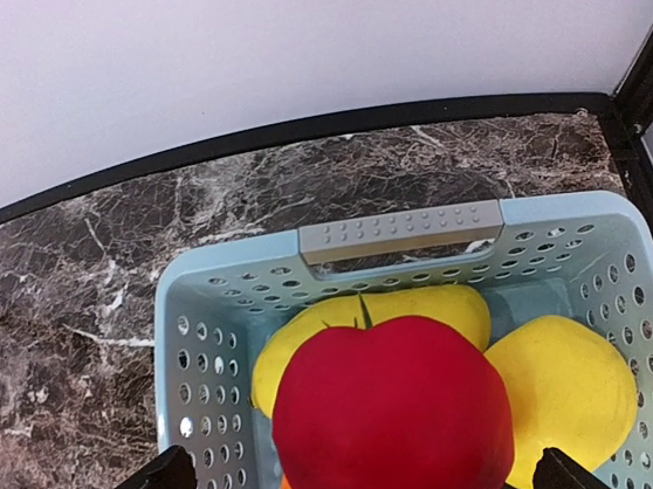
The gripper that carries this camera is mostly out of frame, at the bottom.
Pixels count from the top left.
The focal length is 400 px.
**How far does the TCP still need to travel forward to reach the level of the light-blue basket at (574, 255)? No need to be exact.**
11 cm.

**Ignoring left-right and up-down, how far ahead of the fingers along the gripper's pointing direction is the yellow lemon at (570, 386)? No need to be exact.**
4 cm.

**Give the horizontal offset in the image from the fingertips to the yellow lemon at (570, 386). No need to be exact.**
Right: 8 cm.

**Estimate how far the light-blue basket at (574, 255) sits to the left or right of the gripper tips. No need to be exact.**
Right: 10 cm.

